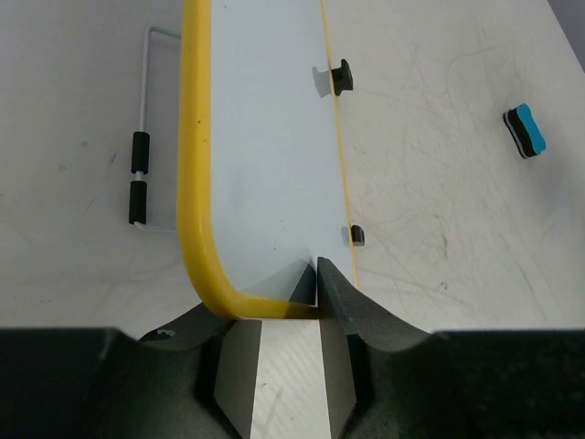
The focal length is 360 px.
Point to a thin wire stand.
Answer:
(139, 178)

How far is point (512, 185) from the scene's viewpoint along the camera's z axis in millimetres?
465

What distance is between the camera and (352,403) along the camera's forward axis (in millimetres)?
60

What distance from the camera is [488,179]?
1.442 feet

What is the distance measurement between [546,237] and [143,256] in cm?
50.4

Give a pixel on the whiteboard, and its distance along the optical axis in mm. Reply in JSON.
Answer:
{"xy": [265, 137], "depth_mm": 121}

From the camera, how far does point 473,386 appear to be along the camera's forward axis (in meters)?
0.03

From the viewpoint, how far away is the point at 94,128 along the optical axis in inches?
8.93

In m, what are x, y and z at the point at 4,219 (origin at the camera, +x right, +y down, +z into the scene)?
(-0.160, -0.003, 0.195)

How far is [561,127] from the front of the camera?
0.58 meters

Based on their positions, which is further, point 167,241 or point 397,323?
point 167,241

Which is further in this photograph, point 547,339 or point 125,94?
point 125,94

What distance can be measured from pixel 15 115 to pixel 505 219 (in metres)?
0.49

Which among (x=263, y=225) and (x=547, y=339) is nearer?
(x=547, y=339)

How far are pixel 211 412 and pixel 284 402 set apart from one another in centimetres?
21.2

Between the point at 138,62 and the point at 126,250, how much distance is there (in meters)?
0.13

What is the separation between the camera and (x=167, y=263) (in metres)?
0.23

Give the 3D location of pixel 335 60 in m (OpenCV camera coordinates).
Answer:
(0.040, -0.159, 0.346)

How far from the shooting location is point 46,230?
20.4 centimetres
